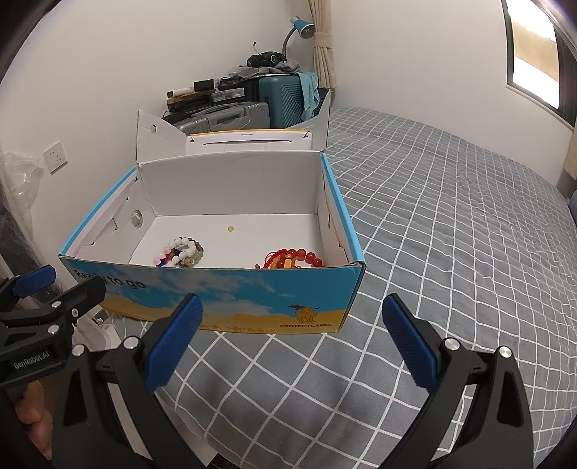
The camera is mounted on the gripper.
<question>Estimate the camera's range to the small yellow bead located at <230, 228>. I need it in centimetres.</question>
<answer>35.9 cm</answer>
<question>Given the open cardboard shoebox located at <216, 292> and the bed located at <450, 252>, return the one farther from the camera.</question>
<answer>the bed</answer>
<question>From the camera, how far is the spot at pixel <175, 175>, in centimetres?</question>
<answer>33.7 cm</answer>
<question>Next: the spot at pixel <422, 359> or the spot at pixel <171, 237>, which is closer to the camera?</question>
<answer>the spot at pixel <422, 359></answer>
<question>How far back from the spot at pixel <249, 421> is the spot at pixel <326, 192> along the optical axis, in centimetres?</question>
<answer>12.8 cm</answer>
